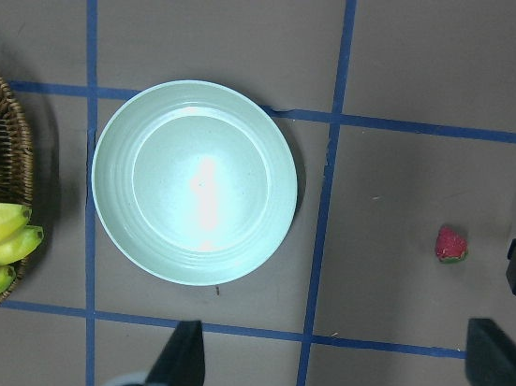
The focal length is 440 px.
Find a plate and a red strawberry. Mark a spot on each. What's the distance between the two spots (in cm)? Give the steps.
Plate: pixel (194, 178), depth: about 43.7 cm
Red strawberry: pixel (451, 245), depth: about 42.8 cm
Gap across the image: about 26.2 cm
Depth gap = 43.7 - 42.8 = 0.9 cm
Straight-line distance = sqrt(gap across the image^2 + depth gap^2) = sqrt(26.2^2 + 0.9^2) = 26.2 cm
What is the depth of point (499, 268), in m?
0.458
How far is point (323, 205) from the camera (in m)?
0.446
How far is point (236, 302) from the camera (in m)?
0.473
